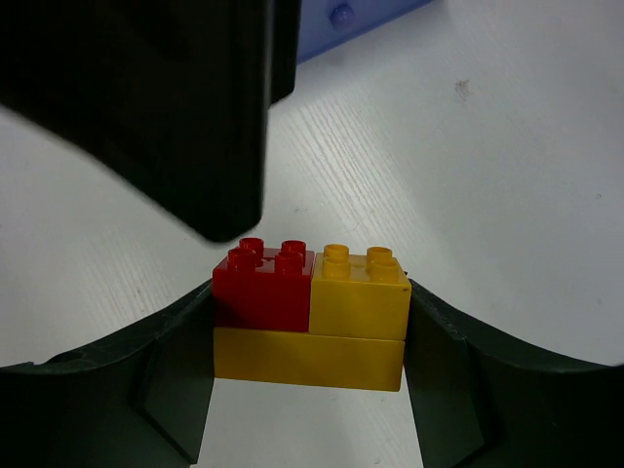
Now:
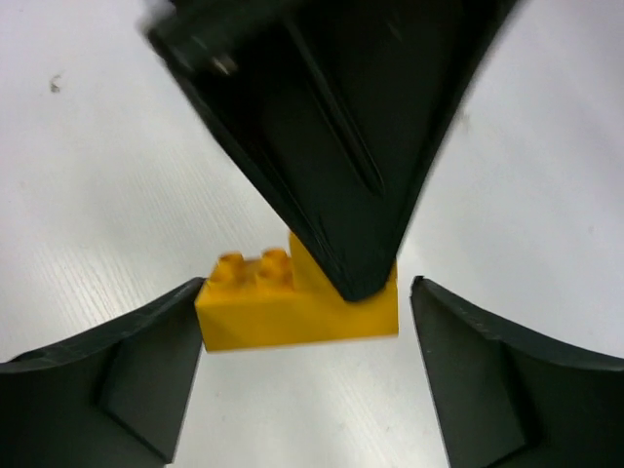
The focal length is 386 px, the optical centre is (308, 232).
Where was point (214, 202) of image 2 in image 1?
hidden
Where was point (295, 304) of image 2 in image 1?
moved
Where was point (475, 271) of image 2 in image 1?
[474, 242]
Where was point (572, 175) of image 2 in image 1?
[579, 142]
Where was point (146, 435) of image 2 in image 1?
on the gripper
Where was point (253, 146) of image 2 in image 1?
moved
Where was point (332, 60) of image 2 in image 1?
moved
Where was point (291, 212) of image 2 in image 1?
moved
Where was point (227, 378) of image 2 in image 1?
hidden
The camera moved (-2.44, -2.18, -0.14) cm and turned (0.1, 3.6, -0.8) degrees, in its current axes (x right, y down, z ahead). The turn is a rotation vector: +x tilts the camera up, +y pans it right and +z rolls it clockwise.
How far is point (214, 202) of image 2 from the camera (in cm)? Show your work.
Match in image 1: hidden, so can't triangulate
Depth by eye ≈ 31.3 cm
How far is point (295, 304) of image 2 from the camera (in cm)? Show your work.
Match in image 1: it moved, so can't triangulate
Depth by eye ≈ 12.1 cm
